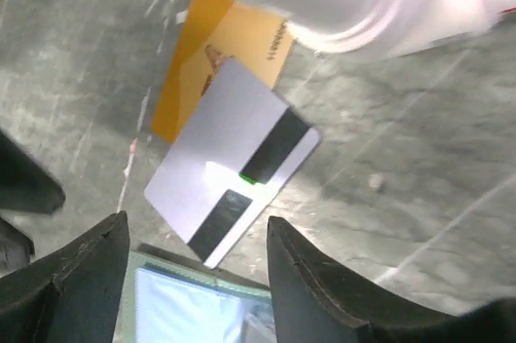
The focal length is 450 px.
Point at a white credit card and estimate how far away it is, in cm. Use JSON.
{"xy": [245, 142], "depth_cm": 19.4}
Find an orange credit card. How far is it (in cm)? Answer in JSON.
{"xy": [230, 31], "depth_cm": 19.1}
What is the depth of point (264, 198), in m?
0.193
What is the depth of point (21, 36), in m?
0.274
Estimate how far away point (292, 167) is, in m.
0.184
